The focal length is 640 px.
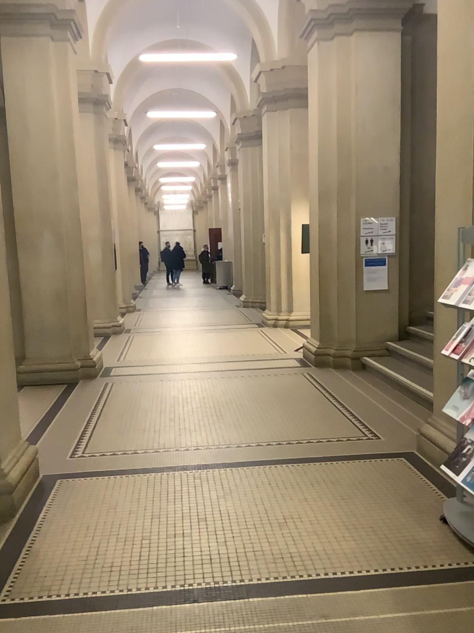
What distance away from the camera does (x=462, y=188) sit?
4.10m

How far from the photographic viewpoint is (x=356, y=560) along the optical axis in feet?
10.1

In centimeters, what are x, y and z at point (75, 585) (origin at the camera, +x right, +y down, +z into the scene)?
(-74, 124, 292)

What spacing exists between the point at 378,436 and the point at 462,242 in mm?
1694

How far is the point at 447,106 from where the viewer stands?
4242 mm

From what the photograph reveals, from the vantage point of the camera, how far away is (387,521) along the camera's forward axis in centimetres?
351

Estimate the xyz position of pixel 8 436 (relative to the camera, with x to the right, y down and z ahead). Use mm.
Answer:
(-1417, 744, 3946)

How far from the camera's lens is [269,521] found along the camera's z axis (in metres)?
3.57

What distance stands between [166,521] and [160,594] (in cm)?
78

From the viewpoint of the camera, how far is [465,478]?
3297 millimetres

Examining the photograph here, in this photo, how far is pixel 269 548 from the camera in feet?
10.6

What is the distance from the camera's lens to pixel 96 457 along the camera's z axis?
470 cm

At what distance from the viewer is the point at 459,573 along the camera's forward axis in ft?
9.65

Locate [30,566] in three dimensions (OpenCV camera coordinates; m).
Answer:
(-1.01, 1.22, 3.09)
